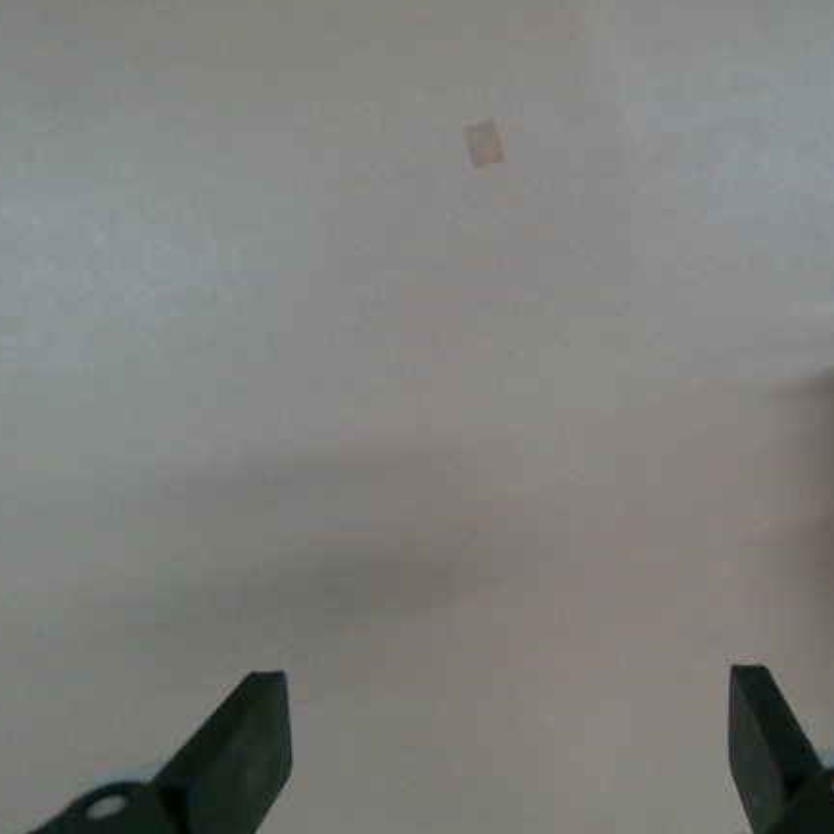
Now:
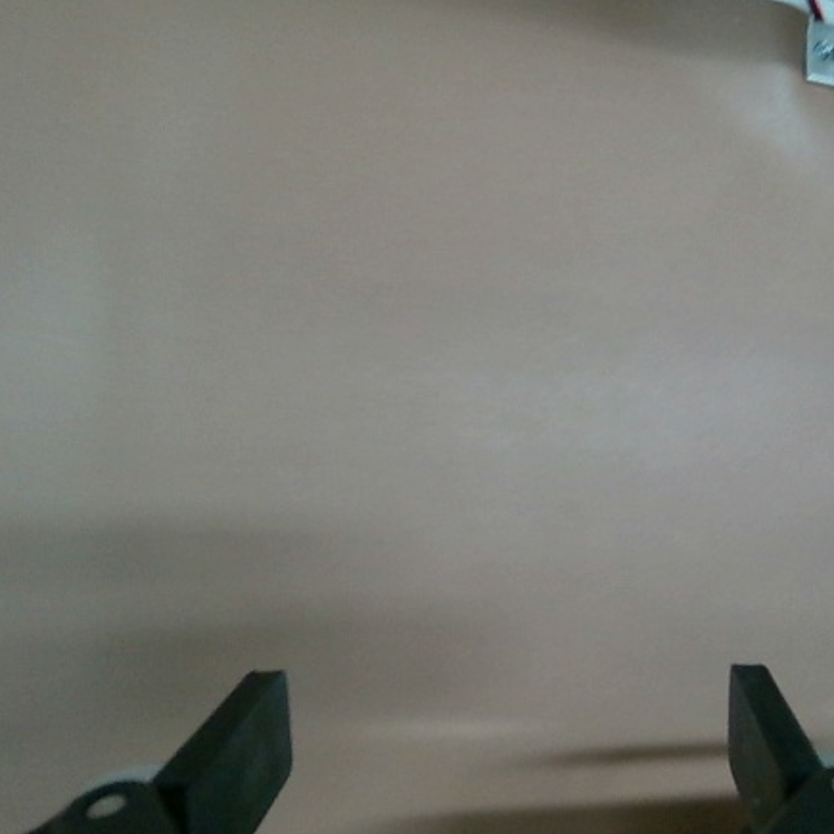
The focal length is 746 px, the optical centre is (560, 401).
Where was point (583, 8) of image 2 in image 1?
out of view
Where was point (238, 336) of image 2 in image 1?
[687, 30]
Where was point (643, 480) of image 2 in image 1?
out of view
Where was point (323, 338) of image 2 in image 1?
[745, 17]
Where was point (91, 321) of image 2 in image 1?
[590, 41]
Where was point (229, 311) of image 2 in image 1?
[677, 12]
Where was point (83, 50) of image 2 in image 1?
out of view
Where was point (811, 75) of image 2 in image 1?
out of view
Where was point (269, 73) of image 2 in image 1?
out of view
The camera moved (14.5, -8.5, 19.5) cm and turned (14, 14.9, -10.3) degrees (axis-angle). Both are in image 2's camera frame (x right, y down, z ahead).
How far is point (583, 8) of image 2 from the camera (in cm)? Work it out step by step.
In image 1: out of view, so can't triangulate
Depth by eye ~ 43.6 cm
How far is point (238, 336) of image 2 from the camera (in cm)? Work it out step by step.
In image 1: (687, 30)
Lens distortion: small
With the camera's turn undone = (687, 30) rotated by (-14, -14.9, 10.3) degrees = (532, 249)
Parallax in x = 532 - 238 = 294 px
Pixels from centre = 532 - 560 = -28 px
Depth = (focal length * move right - pixels from centre * move ahead) / parallax = (746 * 14.5 - (-28) * 19.5) / 294 = (10817 - (-546)) / 294 = 11363 / 294 = 38.6 cm
